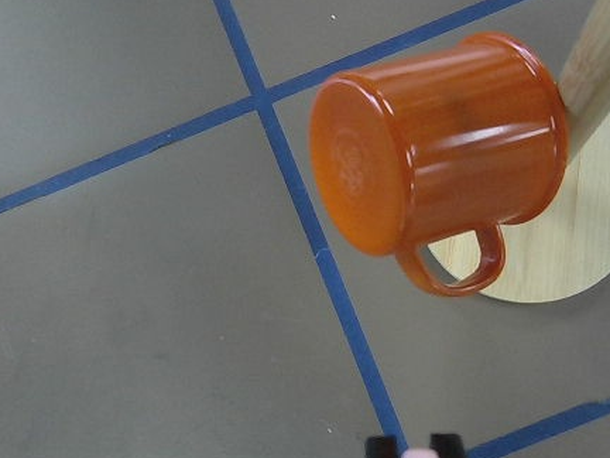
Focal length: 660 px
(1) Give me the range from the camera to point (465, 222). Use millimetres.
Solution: 228
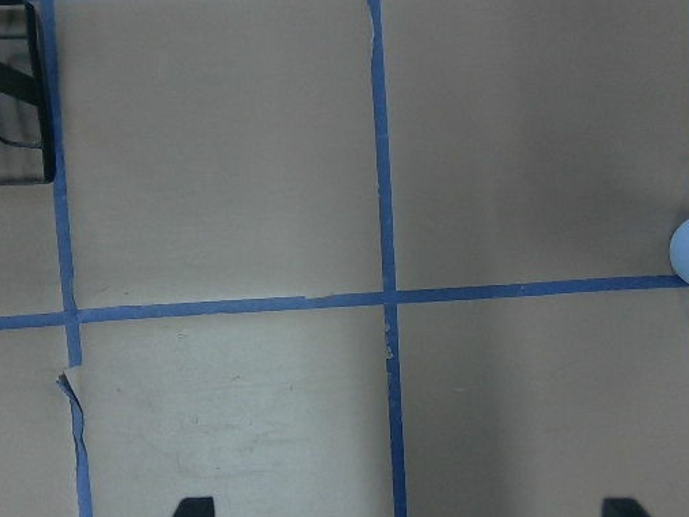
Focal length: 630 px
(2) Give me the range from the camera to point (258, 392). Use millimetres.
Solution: 483
